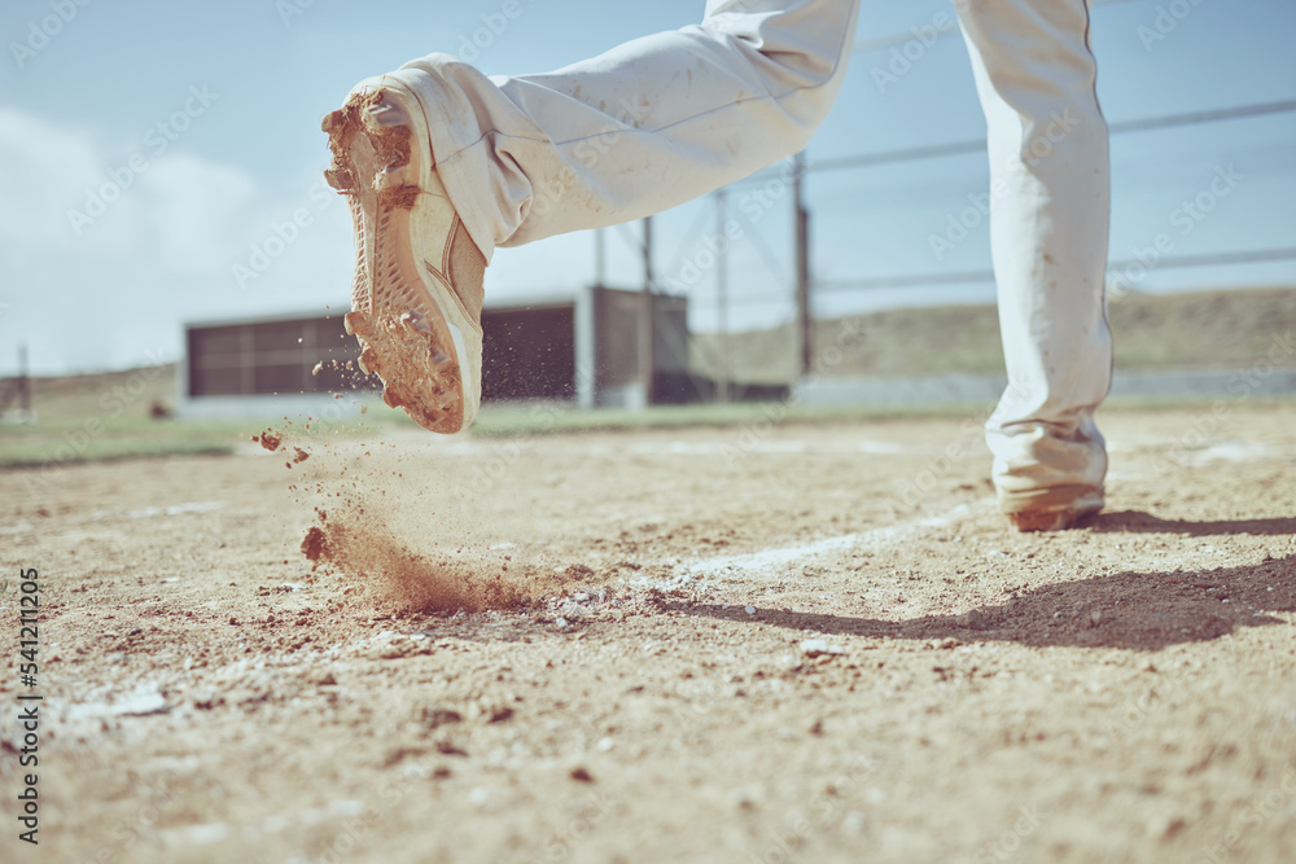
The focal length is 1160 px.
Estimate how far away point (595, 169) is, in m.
0.957
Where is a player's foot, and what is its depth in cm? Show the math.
Location: (408, 259)
Edges: (370, 80), (445, 430)
Span in pixels = sqrt((445 - 370)^2 + (430 - 80)^2) = 358 px
Real span ≈ 28.5 cm
Distance = focal length * real span / span in pixels = 1160 * 28.5 / 358 = 92.3 cm
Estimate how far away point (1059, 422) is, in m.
1.214
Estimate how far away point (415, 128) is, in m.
0.888
